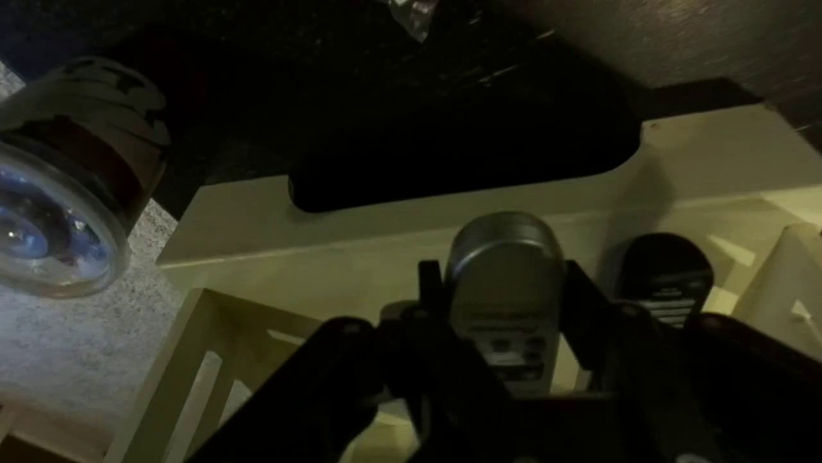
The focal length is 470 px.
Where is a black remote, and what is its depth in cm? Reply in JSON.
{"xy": [668, 277], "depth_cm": 26.6}
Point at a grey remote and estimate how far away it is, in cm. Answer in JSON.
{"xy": [505, 283], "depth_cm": 15.7}
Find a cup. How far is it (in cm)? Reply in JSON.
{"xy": [71, 173], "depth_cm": 19.7}
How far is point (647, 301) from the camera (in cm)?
27.8
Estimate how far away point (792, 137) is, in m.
0.281
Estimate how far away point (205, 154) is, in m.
0.359
